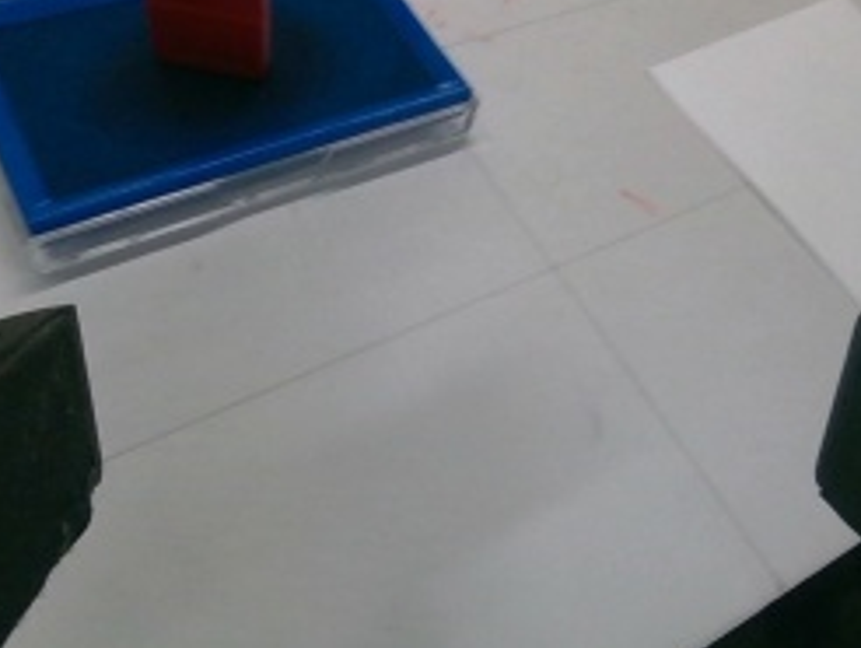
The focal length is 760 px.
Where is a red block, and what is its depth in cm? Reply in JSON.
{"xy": [208, 19], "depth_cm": 20.5}
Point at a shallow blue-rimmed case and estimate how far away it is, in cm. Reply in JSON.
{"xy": [152, 148], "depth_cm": 20.4}
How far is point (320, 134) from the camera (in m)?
0.21
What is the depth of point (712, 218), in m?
0.24
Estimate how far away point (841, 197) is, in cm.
25.2
